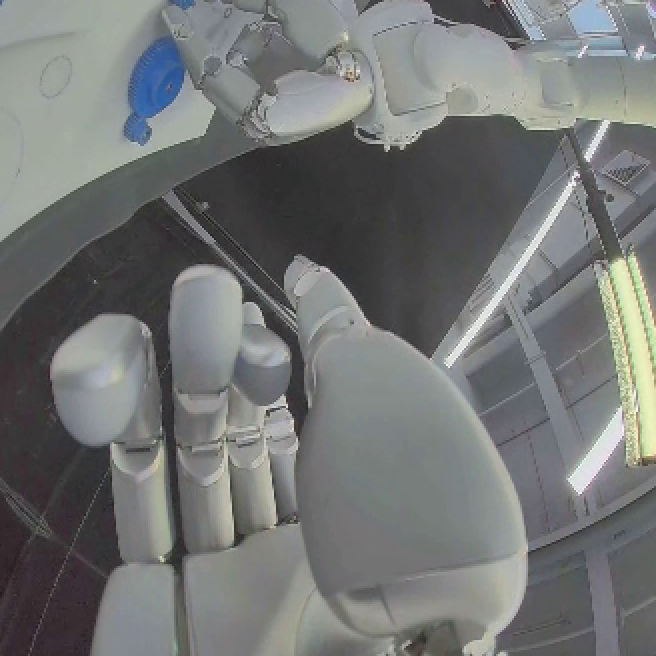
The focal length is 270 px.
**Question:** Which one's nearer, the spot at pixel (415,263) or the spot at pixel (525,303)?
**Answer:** The spot at pixel (415,263).

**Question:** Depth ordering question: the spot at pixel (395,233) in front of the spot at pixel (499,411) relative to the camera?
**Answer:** Yes.

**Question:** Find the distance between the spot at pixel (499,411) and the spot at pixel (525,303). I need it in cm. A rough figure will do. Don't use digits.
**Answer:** Ninety-eight centimetres.

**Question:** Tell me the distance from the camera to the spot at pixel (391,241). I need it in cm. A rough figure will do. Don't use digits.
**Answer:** One hundred eight centimetres.

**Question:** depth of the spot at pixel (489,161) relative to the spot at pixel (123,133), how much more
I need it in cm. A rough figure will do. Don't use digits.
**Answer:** Seventy-six centimetres.

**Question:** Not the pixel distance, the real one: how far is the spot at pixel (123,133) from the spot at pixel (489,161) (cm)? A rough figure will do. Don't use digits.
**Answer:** One hundred twenty-one centimetres.

